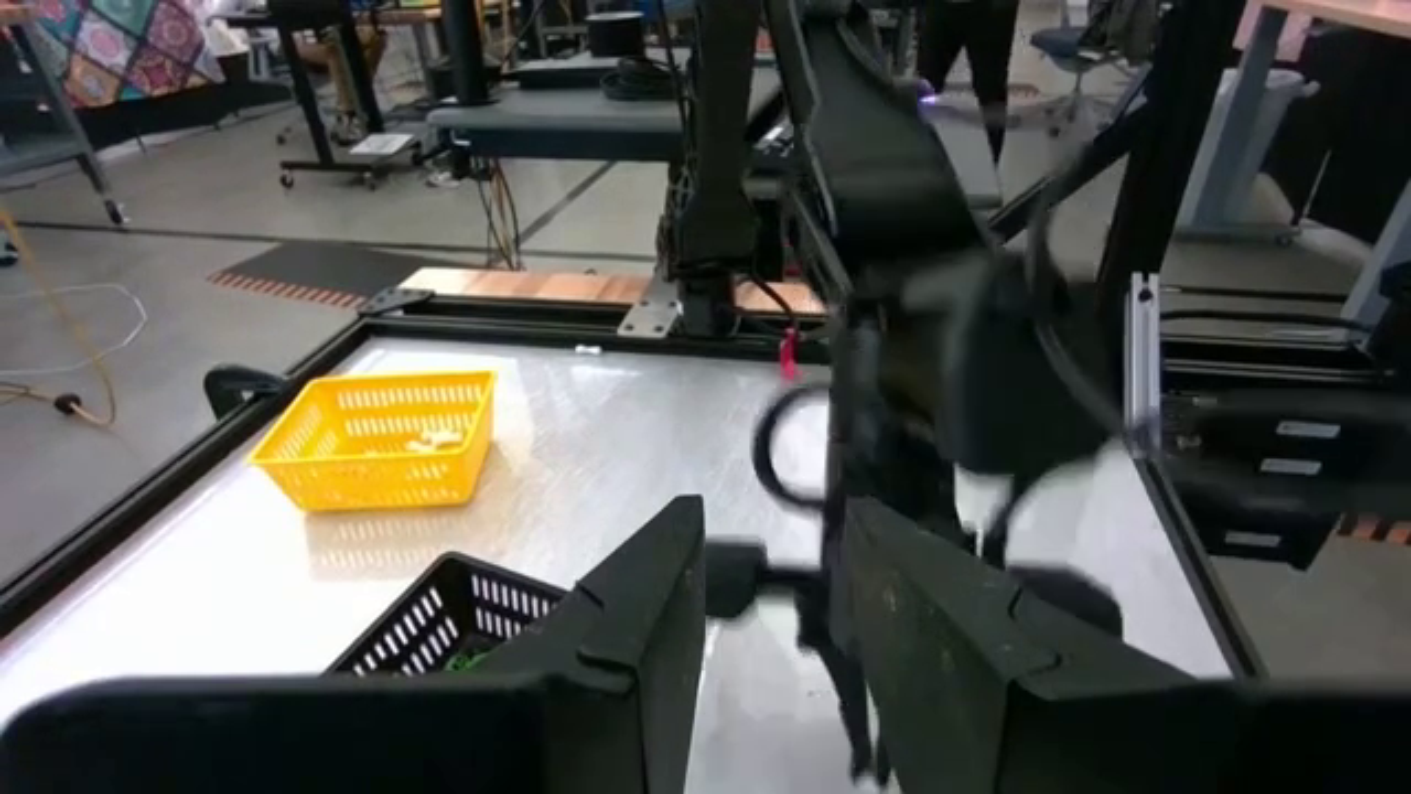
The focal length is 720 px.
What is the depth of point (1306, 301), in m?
2.512
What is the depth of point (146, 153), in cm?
484.9
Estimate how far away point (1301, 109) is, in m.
2.899
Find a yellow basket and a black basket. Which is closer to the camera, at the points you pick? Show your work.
Yellow basket: at (384, 415), depth ~ 59.0 cm
Black basket: at (472, 603), depth ~ 41.4 cm
Compare the depths: 41.4 < 59.0
Closer: black basket
